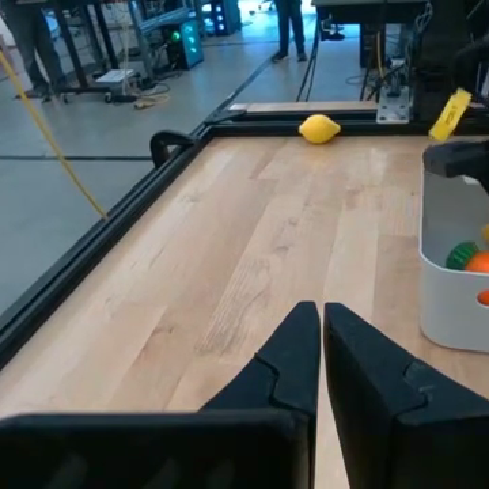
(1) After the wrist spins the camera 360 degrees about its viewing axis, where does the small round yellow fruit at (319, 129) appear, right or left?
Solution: right
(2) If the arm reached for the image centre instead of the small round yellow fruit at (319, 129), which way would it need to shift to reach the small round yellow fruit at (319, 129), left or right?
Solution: right
